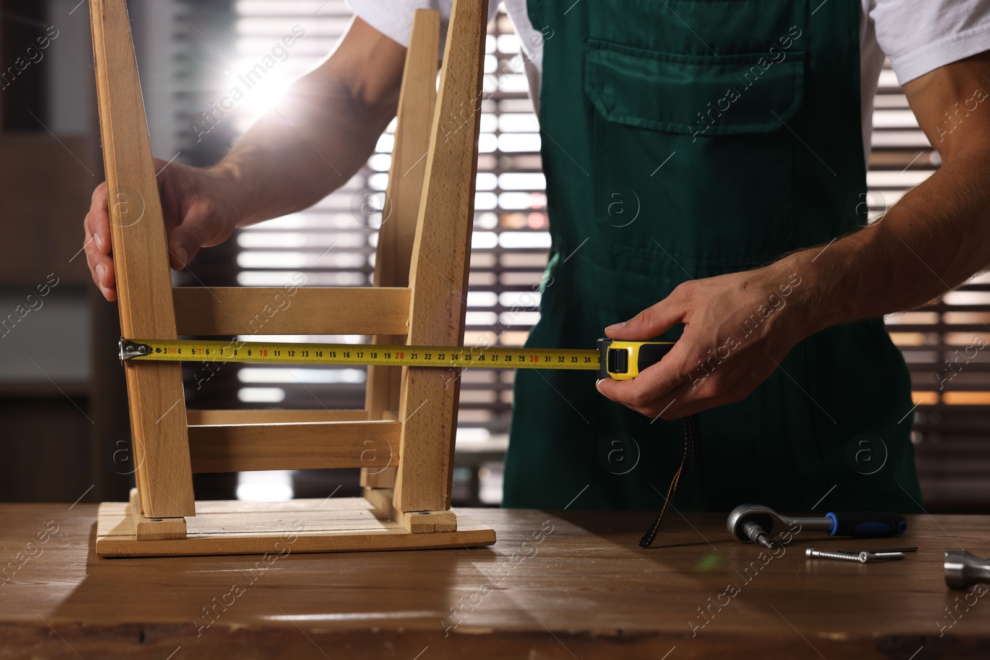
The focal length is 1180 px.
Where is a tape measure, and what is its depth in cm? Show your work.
Position in the image: (429, 357)
Edges: (120, 341), (694, 417)
Span in pixels = √((694 − 120)² + (417 − 341)²) = 579 px
Actual span ≈ 41.8 cm
Distance from the camera = focal length × actual span ÷ span in pixels = 1180 × 41.8 ÷ 579 = 85.2 cm
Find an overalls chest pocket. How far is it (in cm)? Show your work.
Position in the image: (695, 154)
Edges: (693, 55), (695, 275)
Span in pixels = √((695 − 693)² + (275 − 55)²) = 220 px
Actual span ≈ 19.3 cm
Distance from the camera = focal length × actual span ÷ span in pixels = 1180 × 19.3 ÷ 220 = 103.5 cm
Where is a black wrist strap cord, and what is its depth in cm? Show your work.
Position in the image: (676, 477)
Edges: (646, 547), (697, 417)
Span in pixels = √((697 − 646)² + (547 − 417)²) = 140 px
Actual span ≈ 10.4 cm
Distance from the camera = focal length × actual span ÷ span in pixels = 1180 × 10.4 ÷ 140 = 87.7 cm
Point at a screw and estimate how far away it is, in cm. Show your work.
Position in the image: (854, 556)
Edges: (805, 554), (903, 557)
Span in pixels = √((903 − 805)² + (557 − 554)²) = 98 px
Actual span ≈ 6.8 cm
Distance from the camera = focal length × actual span ÷ span in pixels = 1180 × 6.8 ÷ 98 = 81.9 cm
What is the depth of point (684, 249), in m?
1.04
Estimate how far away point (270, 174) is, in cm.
100.6
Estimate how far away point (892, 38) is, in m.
0.99
